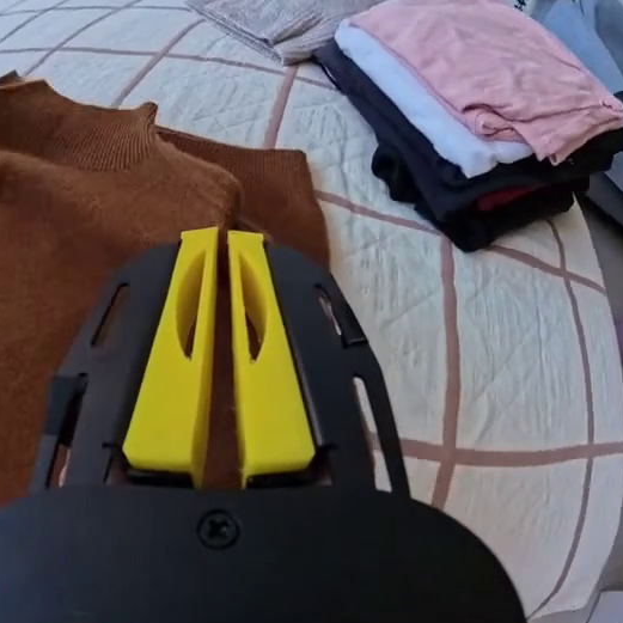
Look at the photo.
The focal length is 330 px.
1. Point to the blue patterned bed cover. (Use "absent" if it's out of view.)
absent
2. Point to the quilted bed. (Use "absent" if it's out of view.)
(489, 364)
